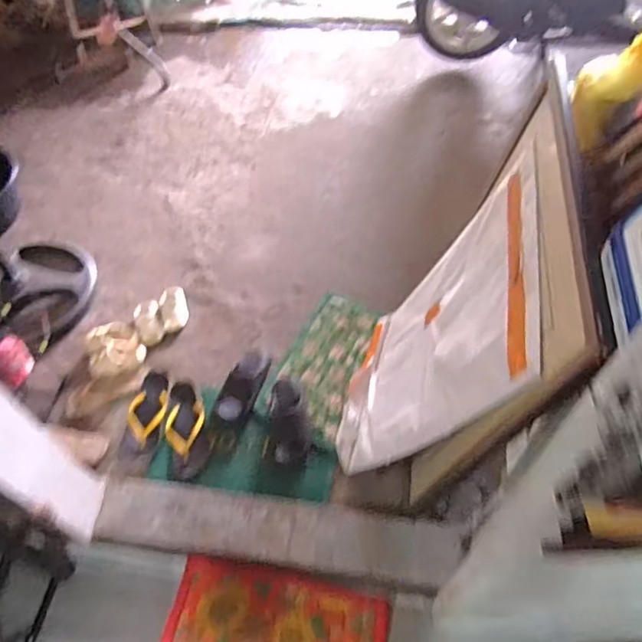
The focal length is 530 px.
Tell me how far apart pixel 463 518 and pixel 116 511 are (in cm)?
86.7

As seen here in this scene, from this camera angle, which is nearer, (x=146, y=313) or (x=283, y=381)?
(x=283, y=381)

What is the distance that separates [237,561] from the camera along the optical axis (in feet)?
4.23

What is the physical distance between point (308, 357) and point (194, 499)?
540mm

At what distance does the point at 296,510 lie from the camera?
1292mm

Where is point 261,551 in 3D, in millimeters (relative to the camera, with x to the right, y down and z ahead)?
(-142, 552, 1262)

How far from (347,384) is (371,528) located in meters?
0.43

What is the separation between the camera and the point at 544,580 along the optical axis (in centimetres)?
120.5

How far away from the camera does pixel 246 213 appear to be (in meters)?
2.14

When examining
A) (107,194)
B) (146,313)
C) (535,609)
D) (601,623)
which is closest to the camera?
(601,623)

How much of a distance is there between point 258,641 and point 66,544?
542 millimetres

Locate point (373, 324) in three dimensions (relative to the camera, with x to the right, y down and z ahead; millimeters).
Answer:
(173, 11, 1735)

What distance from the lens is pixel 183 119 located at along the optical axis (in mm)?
2562

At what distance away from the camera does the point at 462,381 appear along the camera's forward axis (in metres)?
1.04

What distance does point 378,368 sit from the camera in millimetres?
1555

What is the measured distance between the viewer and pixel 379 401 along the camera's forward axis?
1431 mm

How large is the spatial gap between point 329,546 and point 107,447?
0.68m

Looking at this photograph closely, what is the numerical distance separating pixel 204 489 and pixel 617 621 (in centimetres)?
94.7

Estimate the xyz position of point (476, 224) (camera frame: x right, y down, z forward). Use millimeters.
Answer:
(366, -229, 1247)

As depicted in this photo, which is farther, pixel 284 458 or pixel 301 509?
pixel 284 458

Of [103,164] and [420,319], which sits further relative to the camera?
[103,164]

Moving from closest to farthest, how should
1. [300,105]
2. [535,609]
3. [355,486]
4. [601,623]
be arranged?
[601,623] → [535,609] → [355,486] → [300,105]

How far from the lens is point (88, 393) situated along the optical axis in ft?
5.45
